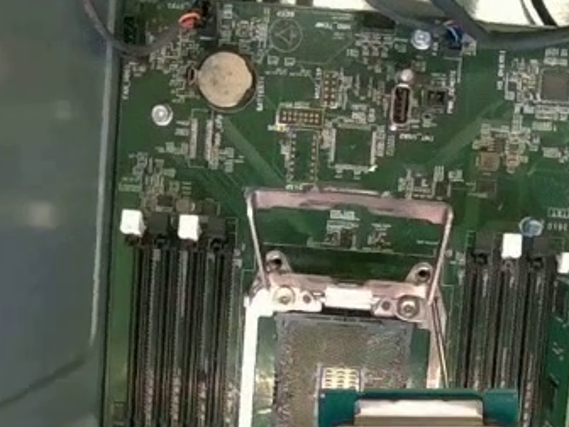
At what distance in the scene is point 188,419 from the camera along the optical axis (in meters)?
0.262

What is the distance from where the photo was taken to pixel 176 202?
26.1 cm

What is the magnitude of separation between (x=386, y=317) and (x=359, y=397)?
10.4 cm

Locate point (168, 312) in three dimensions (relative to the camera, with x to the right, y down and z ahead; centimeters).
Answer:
(-4.3, 3.8, 26.1)

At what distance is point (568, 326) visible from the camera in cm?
21.9

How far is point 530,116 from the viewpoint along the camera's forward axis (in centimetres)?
24.5

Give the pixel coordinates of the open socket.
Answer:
(342, 380)

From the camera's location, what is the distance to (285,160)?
25.7 cm

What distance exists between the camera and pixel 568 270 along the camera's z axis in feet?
0.741

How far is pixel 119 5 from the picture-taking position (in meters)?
0.260

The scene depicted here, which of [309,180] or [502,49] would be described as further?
[309,180]

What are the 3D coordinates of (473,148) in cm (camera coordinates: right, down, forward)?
(7.1, -2.5, 24.8)

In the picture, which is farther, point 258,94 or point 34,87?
point 258,94

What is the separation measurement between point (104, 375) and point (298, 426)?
0.259ft

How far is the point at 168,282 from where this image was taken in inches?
10.28

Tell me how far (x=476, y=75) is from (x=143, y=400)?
0.178 meters

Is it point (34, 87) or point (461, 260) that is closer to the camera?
point (34, 87)

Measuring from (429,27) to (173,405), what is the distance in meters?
0.171
